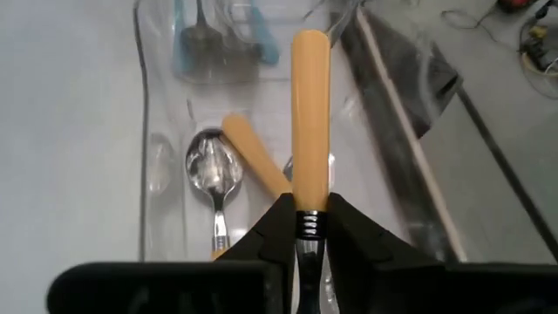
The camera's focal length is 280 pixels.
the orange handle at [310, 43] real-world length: 6.7 cm
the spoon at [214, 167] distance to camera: 21.2 cm
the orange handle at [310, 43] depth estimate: 10.6 cm
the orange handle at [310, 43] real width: 1.4 cm
